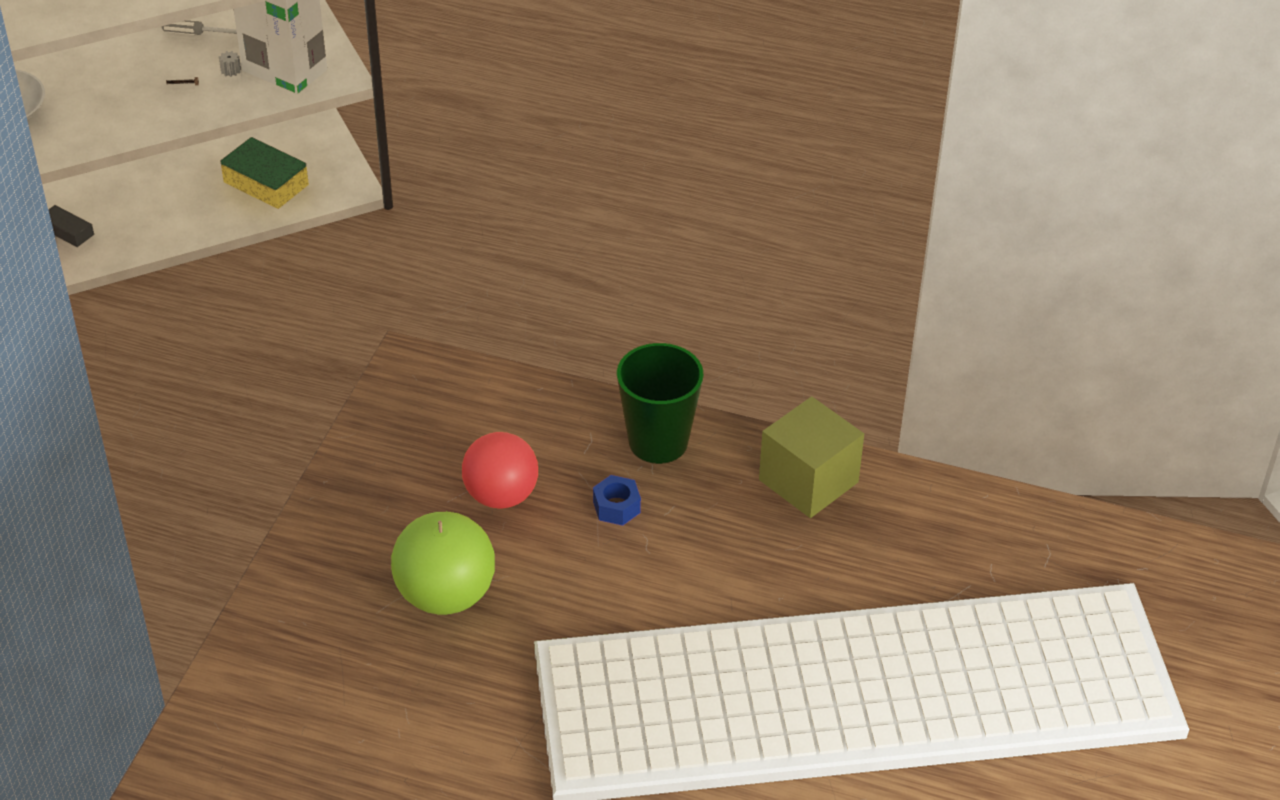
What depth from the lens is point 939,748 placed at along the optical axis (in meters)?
1.480

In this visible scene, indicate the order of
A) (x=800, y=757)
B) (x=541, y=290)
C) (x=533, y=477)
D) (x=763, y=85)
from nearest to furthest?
1. (x=800, y=757)
2. (x=533, y=477)
3. (x=541, y=290)
4. (x=763, y=85)

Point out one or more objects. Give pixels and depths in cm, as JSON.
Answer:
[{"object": "ball", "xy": [499, 470], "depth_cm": 160.6}, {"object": "nut", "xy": [616, 491], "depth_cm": 165.0}]

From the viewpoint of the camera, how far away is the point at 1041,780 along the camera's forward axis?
1.479 metres

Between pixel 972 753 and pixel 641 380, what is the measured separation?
0.390m

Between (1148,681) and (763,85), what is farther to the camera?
(763,85)

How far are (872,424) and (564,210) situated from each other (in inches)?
22.27

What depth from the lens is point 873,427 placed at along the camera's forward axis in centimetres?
274.5

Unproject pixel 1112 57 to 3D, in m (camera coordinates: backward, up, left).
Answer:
(-2.202, 0.343, -0.473)

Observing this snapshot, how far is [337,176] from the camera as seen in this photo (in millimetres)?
3051

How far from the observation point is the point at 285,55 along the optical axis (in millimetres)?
2835

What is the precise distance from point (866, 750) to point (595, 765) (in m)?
0.183

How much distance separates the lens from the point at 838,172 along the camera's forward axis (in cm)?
309.5

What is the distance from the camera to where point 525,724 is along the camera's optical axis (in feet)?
4.944

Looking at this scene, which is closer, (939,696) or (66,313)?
(939,696)

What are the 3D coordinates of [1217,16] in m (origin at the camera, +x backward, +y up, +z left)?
(-2.165, 0.378, -0.569)

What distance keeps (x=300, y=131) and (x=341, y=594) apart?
64.63 inches

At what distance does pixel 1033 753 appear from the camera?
149.2 centimetres
